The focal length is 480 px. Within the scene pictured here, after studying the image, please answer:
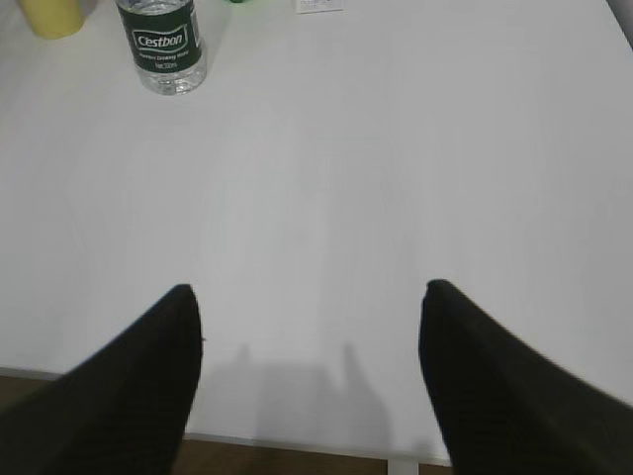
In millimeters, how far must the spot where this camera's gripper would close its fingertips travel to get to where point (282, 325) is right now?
175

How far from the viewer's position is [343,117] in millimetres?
405

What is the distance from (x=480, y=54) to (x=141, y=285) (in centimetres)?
36.9

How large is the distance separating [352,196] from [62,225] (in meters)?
0.20

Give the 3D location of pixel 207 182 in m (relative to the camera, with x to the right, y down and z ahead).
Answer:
(-0.082, -0.027, 0.356)

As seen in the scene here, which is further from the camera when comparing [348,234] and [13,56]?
[13,56]

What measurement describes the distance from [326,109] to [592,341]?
257 mm

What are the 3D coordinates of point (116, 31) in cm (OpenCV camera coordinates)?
(-19.2, -17.9, 46.4)

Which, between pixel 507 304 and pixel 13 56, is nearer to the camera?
pixel 507 304

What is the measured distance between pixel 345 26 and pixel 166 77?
19.1 cm

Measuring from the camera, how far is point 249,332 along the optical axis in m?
0.29

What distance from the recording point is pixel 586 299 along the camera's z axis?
31.0 cm

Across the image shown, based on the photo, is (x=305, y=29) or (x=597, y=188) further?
(x=305, y=29)

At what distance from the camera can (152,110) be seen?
40.0 centimetres

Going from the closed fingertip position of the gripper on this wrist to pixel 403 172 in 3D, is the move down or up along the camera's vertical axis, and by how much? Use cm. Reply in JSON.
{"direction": "up", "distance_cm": 6.1}

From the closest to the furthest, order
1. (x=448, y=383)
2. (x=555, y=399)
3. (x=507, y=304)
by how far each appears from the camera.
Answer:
(x=555, y=399)
(x=448, y=383)
(x=507, y=304)

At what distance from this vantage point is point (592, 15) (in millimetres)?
517

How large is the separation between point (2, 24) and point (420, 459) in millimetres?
516

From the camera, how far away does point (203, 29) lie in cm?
47.3

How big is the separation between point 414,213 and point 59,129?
0.922 ft

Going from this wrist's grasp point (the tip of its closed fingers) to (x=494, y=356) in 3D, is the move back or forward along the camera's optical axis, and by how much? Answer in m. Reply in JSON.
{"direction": "back", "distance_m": 0.038}

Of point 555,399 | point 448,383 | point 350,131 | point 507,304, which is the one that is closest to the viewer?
point 555,399

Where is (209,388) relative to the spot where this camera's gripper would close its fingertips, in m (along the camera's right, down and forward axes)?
(-0.059, 0.067, 0.145)

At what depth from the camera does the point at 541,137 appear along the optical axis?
39.9 centimetres

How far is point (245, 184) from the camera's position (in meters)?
0.36

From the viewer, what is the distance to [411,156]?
0.38 m

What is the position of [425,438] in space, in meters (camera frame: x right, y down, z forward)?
(0.056, 0.115, 0.256)
